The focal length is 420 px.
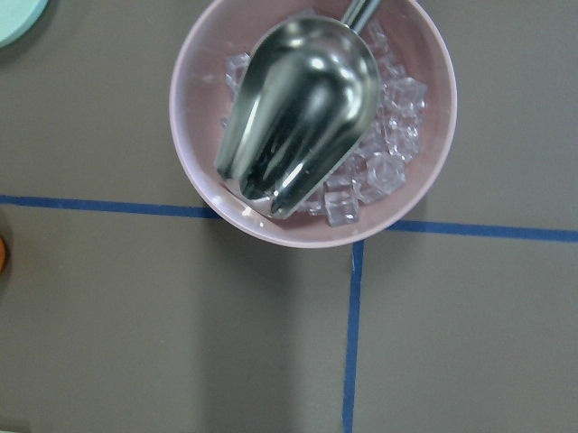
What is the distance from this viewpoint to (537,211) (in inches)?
14.50

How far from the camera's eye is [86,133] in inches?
16.12

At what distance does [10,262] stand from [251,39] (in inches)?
12.64

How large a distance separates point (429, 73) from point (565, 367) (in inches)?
11.08

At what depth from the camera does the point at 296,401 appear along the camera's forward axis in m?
0.385

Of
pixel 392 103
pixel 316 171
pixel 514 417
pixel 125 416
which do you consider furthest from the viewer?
pixel 125 416

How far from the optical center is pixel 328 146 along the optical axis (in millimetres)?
304

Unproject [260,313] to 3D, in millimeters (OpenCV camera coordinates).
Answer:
(-28, 92, 390)

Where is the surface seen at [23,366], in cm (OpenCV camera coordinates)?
(-26.3, 15.0, 41.1)

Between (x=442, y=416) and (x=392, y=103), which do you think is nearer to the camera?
(x=392, y=103)

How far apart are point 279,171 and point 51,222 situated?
24.9cm

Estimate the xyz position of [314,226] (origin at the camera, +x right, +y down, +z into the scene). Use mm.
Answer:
(20, 10, 339)

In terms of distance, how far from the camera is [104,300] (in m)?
0.405

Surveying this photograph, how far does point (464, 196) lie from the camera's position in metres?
0.374

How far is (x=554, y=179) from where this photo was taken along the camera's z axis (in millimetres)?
367

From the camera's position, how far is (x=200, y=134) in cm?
33.3

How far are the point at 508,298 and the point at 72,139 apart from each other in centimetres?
43.6

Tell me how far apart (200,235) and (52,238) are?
150 millimetres

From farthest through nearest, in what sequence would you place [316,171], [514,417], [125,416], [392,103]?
1. [125,416]
2. [514,417]
3. [392,103]
4. [316,171]

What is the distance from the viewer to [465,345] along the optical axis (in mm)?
372

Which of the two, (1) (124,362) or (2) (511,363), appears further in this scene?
(1) (124,362)

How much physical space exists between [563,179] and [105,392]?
467 millimetres
